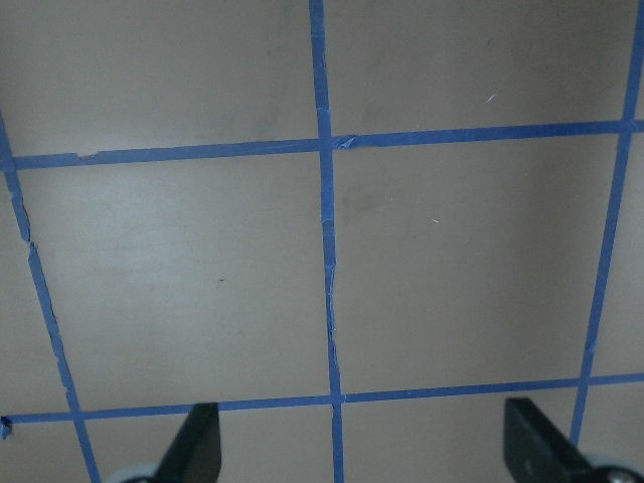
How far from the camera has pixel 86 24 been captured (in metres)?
0.32

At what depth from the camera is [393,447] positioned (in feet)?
1.50

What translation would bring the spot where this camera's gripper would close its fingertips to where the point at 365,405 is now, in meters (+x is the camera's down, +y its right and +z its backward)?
(0.094, 0.027, -0.278)

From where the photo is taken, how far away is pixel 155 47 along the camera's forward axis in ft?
1.08

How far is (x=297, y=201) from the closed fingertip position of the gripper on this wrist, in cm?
23.1

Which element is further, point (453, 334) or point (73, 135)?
point (453, 334)

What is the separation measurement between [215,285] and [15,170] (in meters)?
0.17

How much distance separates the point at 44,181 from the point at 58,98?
6.5cm

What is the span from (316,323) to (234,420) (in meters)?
0.13

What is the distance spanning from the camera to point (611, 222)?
0.39m

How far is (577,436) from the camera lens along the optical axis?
45.9 cm

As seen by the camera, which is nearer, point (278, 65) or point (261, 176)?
point (278, 65)

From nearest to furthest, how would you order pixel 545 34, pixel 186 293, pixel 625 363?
pixel 545 34 → pixel 186 293 → pixel 625 363

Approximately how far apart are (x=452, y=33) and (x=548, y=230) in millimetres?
177

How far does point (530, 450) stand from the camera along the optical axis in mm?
125

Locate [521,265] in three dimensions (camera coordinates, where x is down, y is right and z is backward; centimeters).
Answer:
(1.8, 16.8, -39.6)

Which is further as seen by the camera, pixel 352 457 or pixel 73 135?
pixel 352 457

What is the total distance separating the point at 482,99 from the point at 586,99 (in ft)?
0.26

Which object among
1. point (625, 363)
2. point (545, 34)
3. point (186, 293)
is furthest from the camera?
point (625, 363)

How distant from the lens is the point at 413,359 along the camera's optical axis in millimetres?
423

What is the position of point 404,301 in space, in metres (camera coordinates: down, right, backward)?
(0.050, 0.070, -0.404)

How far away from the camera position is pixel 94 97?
1.112ft

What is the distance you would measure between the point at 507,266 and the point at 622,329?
0.428 feet

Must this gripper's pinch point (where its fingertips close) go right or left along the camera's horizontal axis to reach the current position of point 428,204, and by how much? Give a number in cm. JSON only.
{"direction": "right", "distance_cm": 7.2}

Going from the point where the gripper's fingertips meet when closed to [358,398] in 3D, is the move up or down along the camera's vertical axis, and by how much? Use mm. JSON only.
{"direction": "down", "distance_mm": 87}

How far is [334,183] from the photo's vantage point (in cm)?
36.7

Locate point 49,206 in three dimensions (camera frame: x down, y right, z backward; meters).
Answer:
(-0.029, -0.214, -0.365)
